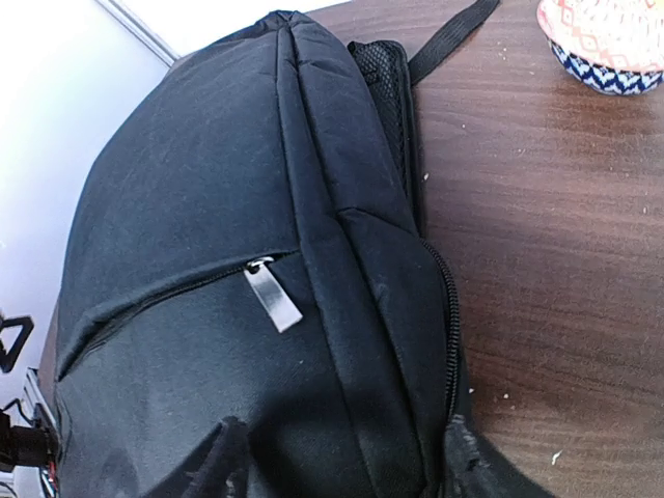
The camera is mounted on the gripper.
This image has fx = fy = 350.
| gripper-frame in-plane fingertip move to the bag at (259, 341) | left: 2.5 centimeters and up: 2.0 centimeters |
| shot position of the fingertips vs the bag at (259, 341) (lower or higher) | lower |
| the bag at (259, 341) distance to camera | 10.2 centimeters |
